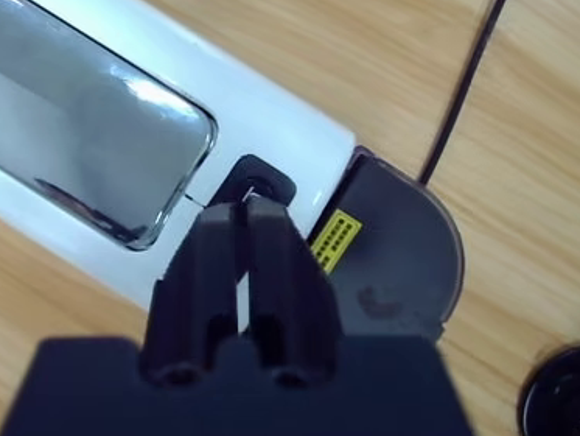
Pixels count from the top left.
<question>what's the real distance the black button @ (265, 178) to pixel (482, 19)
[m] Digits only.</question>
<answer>0.31</answer>
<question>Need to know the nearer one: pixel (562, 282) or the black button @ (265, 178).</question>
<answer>black button @ (265, 178)</answer>
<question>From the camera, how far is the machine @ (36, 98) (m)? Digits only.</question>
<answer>0.14</answer>
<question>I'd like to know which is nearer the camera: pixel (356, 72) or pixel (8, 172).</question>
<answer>pixel (8, 172)</answer>
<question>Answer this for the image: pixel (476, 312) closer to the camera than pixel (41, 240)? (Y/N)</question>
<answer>N.</answer>
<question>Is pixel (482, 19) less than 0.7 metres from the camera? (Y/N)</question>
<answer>Y.</answer>
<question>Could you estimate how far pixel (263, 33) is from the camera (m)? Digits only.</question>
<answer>0.36</answer>
